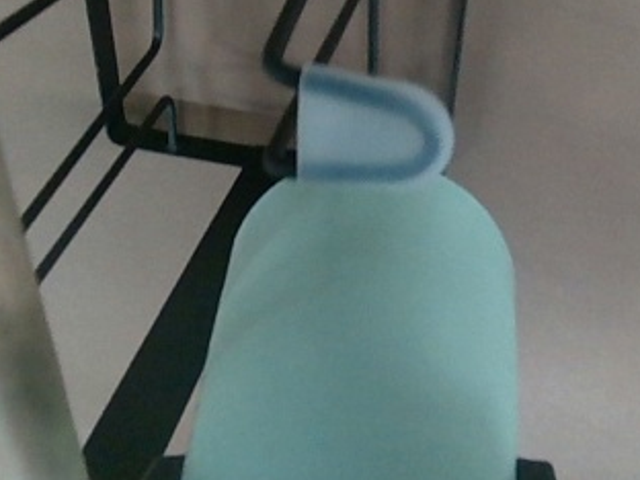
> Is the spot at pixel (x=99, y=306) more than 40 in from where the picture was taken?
No
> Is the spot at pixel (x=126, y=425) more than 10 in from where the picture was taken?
No
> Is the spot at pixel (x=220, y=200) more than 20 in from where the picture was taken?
No
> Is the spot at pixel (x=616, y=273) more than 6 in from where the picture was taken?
Yes
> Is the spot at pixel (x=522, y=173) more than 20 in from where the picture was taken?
No
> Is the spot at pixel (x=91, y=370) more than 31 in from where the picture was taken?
No
